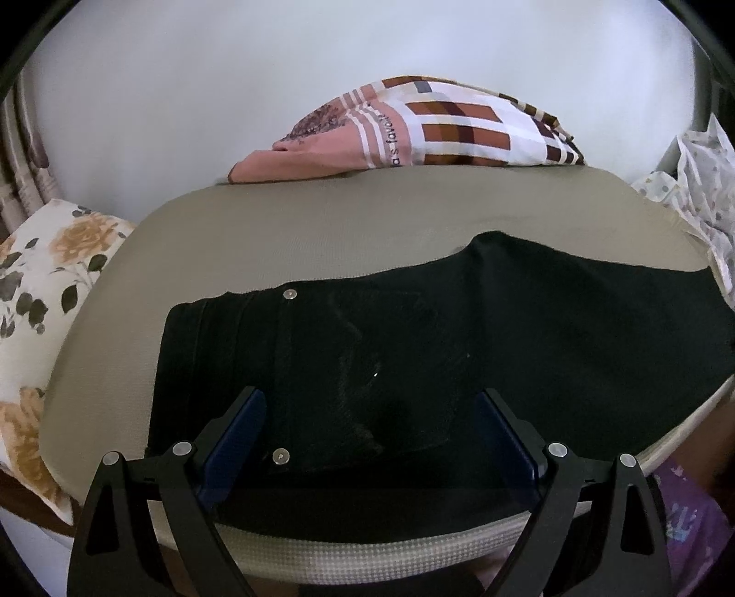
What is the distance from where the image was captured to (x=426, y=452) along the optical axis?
0.145 meters

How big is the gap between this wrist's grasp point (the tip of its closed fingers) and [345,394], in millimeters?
39

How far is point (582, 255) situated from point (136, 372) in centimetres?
51.5

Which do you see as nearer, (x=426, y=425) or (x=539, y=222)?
(x=426, y=425)

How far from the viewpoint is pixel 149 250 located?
0.359 metres

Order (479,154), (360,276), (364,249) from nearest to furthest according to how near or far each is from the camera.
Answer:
(360,276) → (364,249) → (479,154)

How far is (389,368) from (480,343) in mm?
68

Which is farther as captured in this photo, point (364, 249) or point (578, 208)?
point (578, 208)

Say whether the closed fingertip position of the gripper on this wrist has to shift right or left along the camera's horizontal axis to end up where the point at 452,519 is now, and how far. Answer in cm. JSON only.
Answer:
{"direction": "right", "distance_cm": 4.0}

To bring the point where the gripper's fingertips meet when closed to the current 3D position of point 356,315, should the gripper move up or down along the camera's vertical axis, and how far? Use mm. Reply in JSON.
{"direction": "up", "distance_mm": 32}

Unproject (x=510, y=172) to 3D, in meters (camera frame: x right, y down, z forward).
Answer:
(0.254, -0.247, 0.415)

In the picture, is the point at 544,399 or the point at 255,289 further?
the point at 255,289

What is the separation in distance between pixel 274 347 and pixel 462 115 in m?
0.466

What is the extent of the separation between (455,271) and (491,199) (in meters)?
0.192

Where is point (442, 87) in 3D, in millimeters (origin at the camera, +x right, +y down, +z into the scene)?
(153, -459, 433)

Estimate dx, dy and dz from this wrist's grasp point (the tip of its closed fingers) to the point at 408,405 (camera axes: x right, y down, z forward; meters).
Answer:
(0.024, 0.022, 0.031)

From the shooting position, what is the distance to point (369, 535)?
0.101 meters

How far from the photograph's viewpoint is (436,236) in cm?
30.0

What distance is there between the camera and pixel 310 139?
0.394m

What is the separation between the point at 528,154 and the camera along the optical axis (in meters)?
0.414

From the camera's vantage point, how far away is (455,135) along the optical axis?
0.381 metres

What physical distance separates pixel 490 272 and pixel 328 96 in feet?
1.761

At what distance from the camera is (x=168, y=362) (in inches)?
6.40

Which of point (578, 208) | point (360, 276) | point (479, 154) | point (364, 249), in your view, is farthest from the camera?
point (479, 154)

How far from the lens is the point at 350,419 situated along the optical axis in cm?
15.5

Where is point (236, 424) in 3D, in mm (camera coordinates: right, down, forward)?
(-42, 36, 78)

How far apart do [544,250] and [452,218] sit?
0.120 metres
